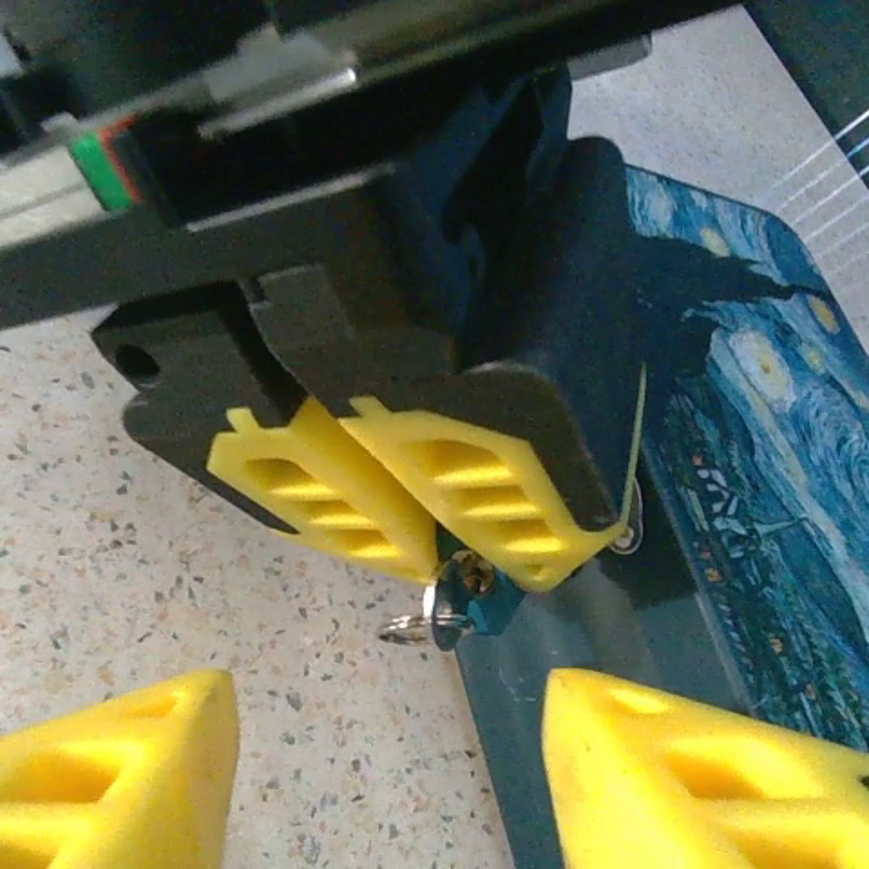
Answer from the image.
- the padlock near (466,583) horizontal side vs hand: right
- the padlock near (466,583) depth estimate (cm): 11
